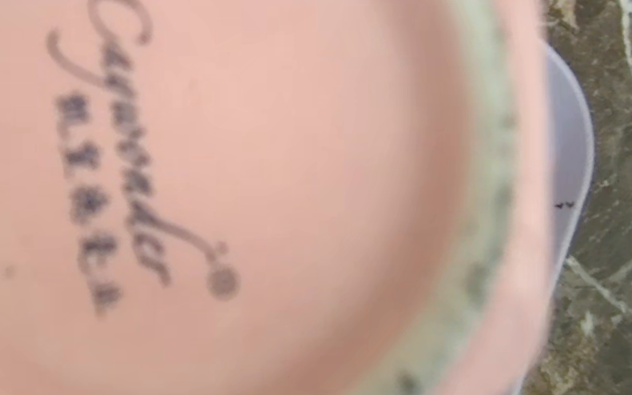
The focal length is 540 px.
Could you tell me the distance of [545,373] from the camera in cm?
25.3

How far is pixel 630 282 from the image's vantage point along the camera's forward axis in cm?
28.6

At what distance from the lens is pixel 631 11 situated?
0.982 feet

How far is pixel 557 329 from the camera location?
258 millimetres
